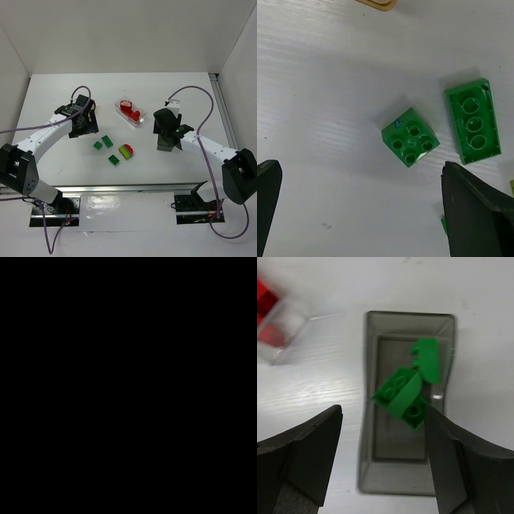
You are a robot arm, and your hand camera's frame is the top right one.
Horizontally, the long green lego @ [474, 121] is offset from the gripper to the right.
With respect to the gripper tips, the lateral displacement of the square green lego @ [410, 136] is 3.8 cm to the right.
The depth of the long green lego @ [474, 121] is 23.8 cm.
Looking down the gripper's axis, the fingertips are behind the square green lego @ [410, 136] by 6.4 cm.
